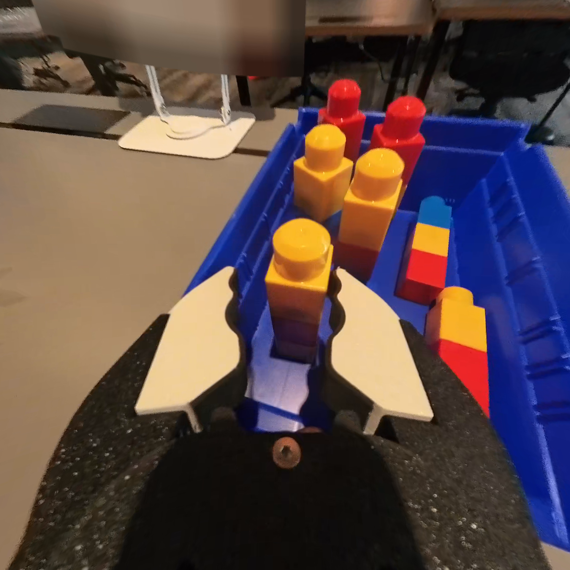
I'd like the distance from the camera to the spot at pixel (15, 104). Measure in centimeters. 58.2 centimeters.
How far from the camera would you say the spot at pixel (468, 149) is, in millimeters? 239 millimeters.
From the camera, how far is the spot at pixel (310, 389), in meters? 0.199 meters.
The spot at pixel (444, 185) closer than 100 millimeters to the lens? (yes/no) No.
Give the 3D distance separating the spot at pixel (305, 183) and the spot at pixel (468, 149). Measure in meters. 0.189 meters.
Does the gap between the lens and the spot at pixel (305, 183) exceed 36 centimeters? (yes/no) No.
